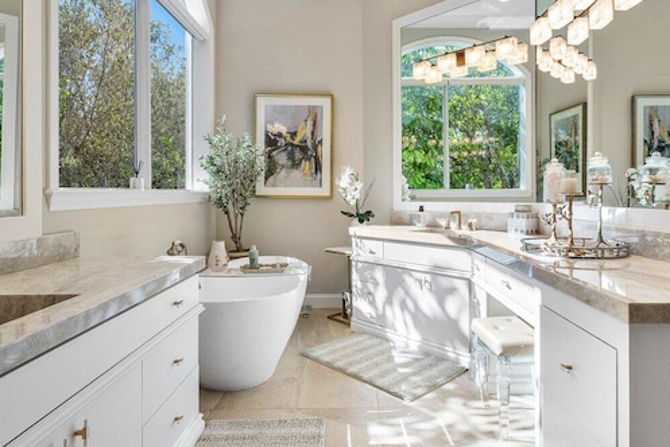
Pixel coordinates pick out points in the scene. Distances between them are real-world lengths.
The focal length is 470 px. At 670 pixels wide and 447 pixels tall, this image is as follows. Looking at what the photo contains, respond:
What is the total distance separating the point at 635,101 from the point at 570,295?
112 centimetres

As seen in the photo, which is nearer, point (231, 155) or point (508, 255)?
point (508, 255)

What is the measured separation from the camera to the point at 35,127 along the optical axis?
1900 millimetres

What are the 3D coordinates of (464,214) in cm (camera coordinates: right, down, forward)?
(103, -7, 369)

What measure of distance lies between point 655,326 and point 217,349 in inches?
83.6

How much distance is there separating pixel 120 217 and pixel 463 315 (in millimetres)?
2180

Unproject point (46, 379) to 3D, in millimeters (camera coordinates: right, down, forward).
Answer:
(-640, 345, 1062)

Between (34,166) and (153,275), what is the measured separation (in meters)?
0.74

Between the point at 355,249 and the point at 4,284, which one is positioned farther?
the point at 355,249

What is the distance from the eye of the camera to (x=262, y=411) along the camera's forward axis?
8.38 feet

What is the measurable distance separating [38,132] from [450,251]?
2.39 metres

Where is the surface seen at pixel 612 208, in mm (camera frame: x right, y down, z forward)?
(1384, -78, 2291)

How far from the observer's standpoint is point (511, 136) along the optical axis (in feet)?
11.5

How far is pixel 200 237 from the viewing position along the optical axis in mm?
4141

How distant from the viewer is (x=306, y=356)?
10.9ft

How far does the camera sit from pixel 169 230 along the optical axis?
11.1 ft

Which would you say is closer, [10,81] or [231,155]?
[10,81]

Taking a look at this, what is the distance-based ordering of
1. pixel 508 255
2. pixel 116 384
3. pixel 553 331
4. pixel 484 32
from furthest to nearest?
pixel 484 32
pixel 508 255
pixel 553 331
pixel 116 384

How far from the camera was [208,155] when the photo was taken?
3912 millimetres

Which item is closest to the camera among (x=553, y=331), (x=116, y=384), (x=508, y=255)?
(x=116, y=384)

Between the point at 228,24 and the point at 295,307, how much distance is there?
2.97 meters

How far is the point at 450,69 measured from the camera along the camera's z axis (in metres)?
3.61

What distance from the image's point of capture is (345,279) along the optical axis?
461 cm
